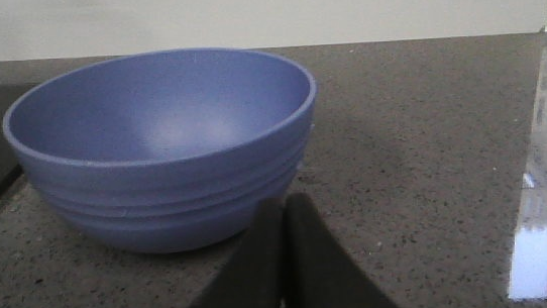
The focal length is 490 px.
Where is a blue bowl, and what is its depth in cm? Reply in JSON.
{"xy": [155, 149], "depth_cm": 31.4}
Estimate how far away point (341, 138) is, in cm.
34.9
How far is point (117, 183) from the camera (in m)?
0.191
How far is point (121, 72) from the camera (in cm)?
30.5
